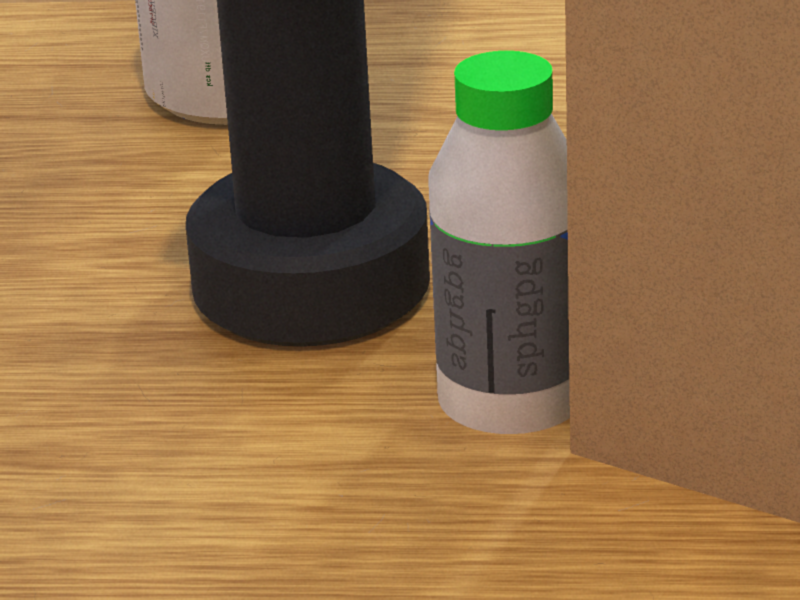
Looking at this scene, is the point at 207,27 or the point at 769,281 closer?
the point at 769,281

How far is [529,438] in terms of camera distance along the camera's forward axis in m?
0.76

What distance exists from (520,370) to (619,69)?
118mm

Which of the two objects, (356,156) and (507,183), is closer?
(507,183)

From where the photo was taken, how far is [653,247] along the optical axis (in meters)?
0.70

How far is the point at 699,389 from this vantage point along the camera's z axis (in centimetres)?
71.6

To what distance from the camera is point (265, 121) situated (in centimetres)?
79.5

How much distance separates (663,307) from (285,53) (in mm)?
159

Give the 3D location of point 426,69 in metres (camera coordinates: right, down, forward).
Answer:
(0.011, -0.098, 1.014)

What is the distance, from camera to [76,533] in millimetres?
730

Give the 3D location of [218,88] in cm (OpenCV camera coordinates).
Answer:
(-7.3, -8.5, 96.1)

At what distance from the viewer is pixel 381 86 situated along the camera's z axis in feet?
3.29

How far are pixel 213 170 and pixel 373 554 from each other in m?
0.27

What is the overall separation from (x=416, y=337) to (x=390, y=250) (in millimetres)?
33

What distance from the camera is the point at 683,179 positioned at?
0.69 metres

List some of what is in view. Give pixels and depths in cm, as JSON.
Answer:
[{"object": "bottle", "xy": [501, 249], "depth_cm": 73.3}]

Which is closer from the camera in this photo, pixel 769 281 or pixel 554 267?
pixel 769 281

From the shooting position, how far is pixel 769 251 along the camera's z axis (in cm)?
67.9
